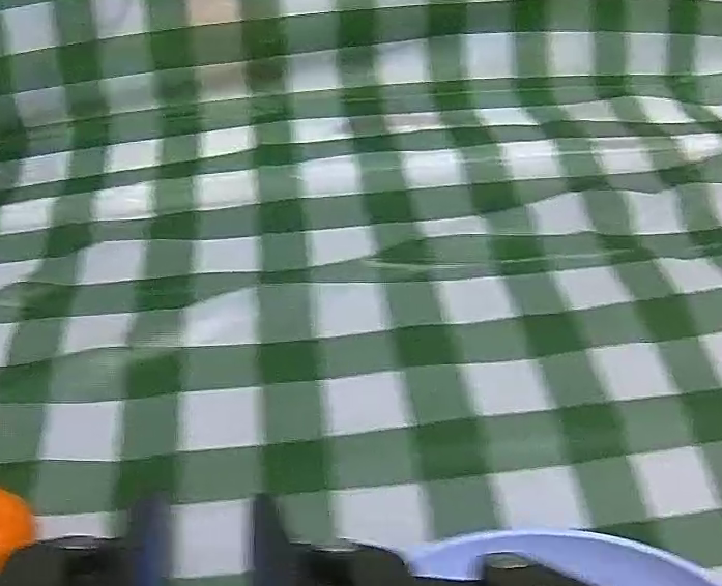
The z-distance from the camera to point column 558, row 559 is 24.3 cm.
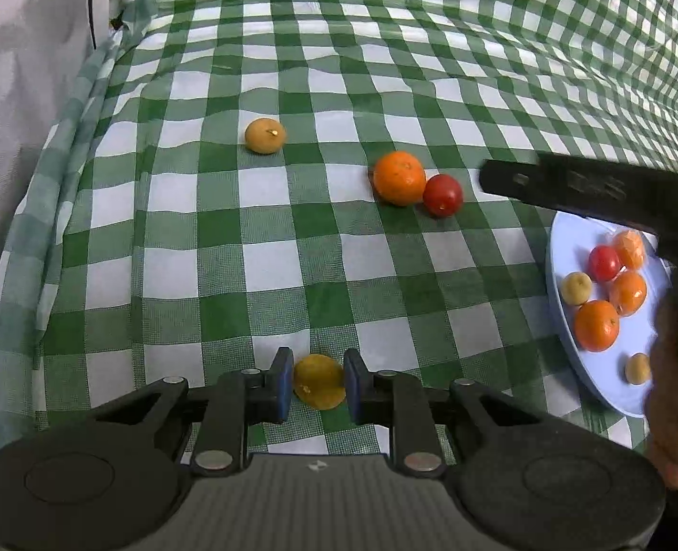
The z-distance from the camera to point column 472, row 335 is 21.0 cm.
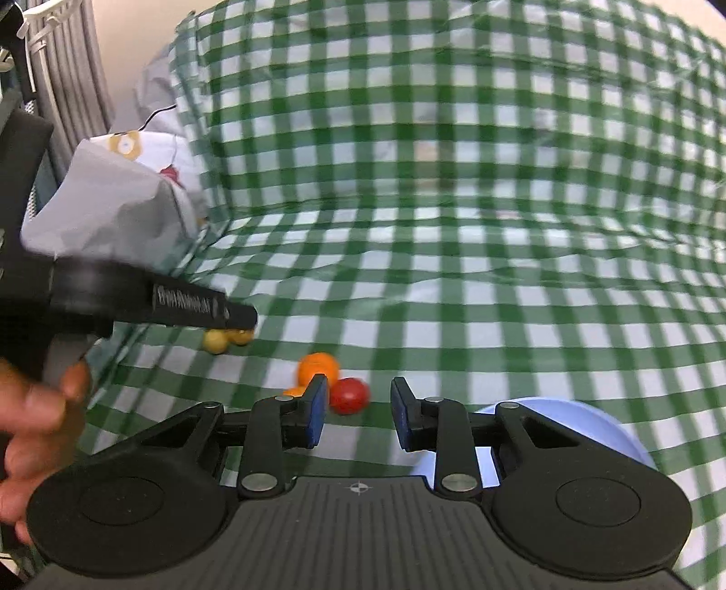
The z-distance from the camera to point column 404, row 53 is 37.6 cm.
